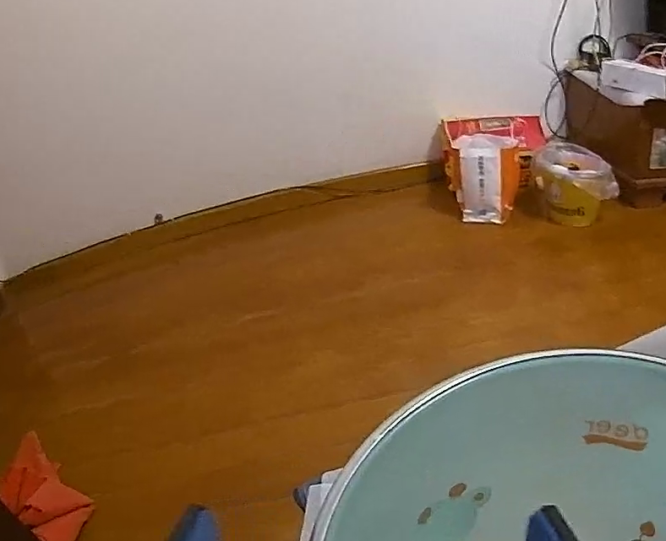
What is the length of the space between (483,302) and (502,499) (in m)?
1.055

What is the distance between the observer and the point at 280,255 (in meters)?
1.659

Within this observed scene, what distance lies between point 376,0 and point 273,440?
1.436 m

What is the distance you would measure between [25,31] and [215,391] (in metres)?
1.453

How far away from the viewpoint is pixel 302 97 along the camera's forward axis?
69.93 inches

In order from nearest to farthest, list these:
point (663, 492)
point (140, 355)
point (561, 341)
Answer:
point (663, 492) < point (561, 341) < point (140, 355)

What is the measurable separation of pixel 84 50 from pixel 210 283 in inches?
37.99

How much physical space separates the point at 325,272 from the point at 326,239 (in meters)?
0.193

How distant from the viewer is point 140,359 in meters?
1.332

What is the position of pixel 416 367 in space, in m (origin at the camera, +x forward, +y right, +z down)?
(1.130, 0.184, 0.213)

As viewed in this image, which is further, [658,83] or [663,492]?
[658,83]

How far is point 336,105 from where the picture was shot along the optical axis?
1802 millimetres

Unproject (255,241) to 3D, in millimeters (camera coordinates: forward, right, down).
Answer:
(1771, -262, -102)

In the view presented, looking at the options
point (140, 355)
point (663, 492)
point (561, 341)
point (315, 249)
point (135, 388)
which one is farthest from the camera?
point (315, 249)

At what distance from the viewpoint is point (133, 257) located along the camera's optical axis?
1881mm

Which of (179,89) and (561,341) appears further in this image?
(179,89)

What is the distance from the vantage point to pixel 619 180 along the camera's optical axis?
160.2cm

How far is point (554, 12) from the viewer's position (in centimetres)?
165.2

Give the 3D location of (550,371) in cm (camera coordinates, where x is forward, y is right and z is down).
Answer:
(22.9, 10.3, 4.5)

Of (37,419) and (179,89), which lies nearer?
(37,419)

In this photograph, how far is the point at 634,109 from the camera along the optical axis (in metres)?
1.426

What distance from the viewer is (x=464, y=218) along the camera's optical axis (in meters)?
1.637

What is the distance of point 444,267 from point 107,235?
129.6cm
